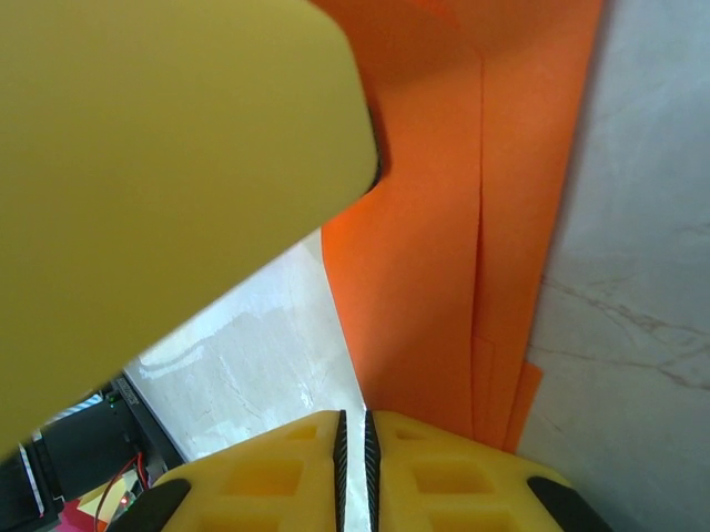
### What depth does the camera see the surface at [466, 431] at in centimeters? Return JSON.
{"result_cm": 7}

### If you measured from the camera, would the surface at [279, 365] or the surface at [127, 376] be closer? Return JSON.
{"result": "surface at [279, 365]"}

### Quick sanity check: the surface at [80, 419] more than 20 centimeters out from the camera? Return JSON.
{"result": true}

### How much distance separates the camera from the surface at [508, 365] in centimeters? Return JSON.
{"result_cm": 6}

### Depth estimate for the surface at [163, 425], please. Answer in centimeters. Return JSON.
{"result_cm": 31}

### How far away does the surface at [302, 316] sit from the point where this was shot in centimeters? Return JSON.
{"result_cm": 11}

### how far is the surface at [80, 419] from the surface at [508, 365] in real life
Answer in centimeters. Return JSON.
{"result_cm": 38}

